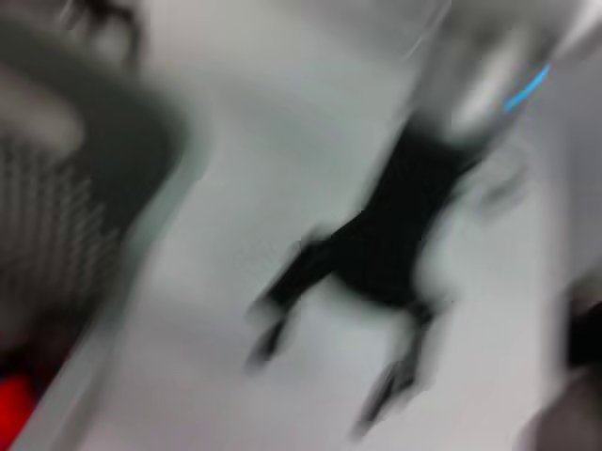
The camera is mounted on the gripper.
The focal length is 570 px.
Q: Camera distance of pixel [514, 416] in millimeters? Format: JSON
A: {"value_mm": 475}
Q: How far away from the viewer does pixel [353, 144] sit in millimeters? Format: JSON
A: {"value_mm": 648}
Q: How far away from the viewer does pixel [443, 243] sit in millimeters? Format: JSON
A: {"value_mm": 591}
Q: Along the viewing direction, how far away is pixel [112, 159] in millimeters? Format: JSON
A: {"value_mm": 263}
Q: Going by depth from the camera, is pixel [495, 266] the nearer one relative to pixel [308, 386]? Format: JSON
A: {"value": false}
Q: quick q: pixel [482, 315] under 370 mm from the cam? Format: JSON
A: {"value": false}
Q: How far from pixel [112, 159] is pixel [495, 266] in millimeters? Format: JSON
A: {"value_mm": 450}
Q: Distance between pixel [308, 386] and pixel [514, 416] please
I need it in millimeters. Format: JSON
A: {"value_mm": 182}
